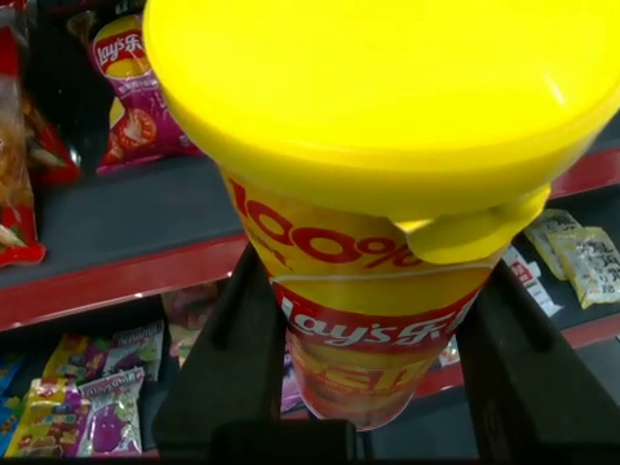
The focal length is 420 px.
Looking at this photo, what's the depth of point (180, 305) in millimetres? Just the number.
883
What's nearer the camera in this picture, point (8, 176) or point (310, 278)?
point (310, 278)
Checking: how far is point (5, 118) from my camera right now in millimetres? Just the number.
472
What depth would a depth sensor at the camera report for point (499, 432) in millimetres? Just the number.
77
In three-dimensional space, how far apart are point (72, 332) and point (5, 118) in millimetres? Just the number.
549
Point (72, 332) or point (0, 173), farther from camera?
point (72, 332)
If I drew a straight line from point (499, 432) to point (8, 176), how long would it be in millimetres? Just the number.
518
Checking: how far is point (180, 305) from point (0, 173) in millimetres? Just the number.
489
